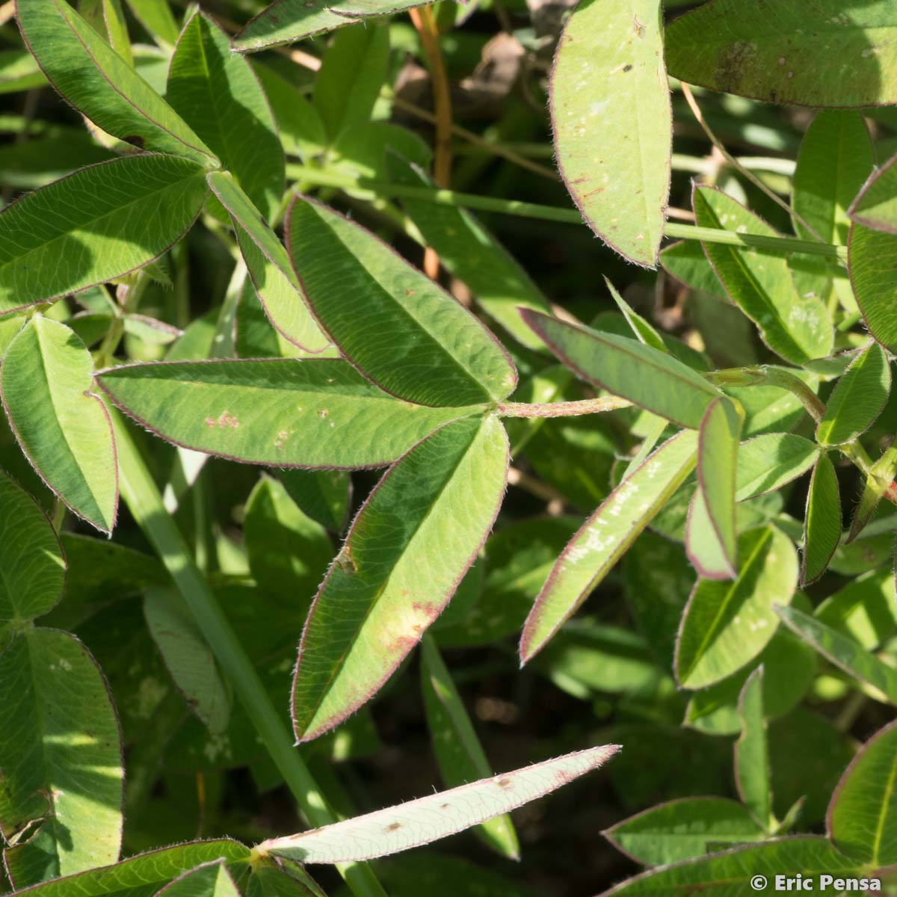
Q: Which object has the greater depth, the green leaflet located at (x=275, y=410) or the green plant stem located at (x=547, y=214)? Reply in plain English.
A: The more distant is the green plant stem.
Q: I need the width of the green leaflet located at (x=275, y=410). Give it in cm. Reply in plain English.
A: My estimate is 1.1 centimeters.
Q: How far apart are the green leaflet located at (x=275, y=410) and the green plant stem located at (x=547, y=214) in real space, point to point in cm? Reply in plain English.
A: They're about 5.2 centimeters apart.
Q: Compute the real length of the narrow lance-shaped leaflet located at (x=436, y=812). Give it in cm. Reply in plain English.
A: 3.8 centimeters.
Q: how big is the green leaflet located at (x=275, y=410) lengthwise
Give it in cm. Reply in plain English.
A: I make the green leaflet located at (x=275, y=410) about 3.8 centimeters.
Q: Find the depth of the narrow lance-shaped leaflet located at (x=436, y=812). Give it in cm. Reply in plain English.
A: Approximately 15.8 centimeters.
